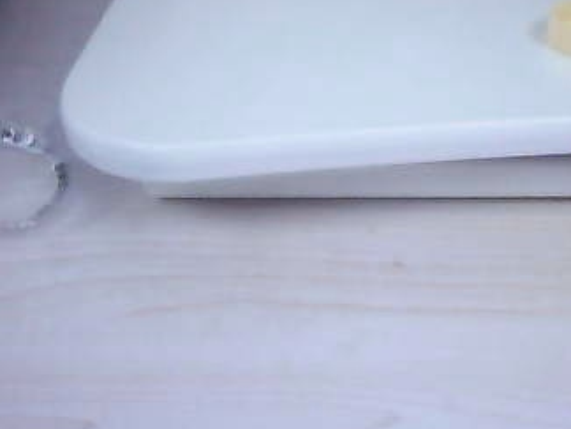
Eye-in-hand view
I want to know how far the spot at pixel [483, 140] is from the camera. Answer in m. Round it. 0.30 m
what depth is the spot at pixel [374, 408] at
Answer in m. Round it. 0.27 m
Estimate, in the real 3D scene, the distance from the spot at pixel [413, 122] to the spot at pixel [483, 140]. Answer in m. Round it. 0.03 m
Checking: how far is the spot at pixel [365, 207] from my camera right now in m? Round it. 0.35 m
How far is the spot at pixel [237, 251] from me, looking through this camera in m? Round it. 0.34 m
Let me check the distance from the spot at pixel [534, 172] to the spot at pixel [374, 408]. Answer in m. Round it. 0.12 m
